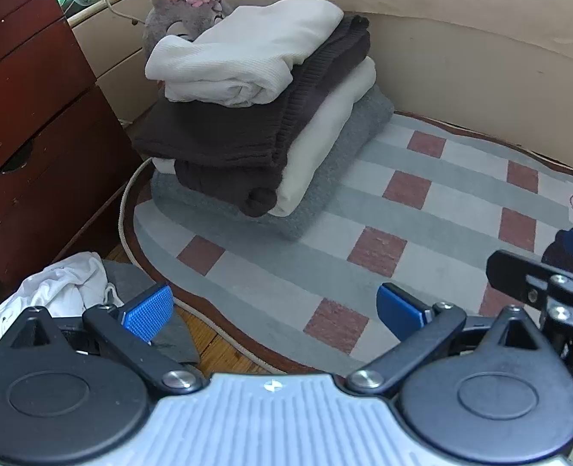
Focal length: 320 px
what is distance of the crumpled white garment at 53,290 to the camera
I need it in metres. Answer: The camera is 0.301 m from the crumpled white garment at 53,290.
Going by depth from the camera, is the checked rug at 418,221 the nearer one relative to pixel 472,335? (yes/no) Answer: no
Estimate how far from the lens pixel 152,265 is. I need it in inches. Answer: 19.4 in from the camera.
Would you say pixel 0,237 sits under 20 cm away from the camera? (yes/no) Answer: no
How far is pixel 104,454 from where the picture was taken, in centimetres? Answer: Maybe 3.9 cm.
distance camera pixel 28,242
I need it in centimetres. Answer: That's 41.2 cm.
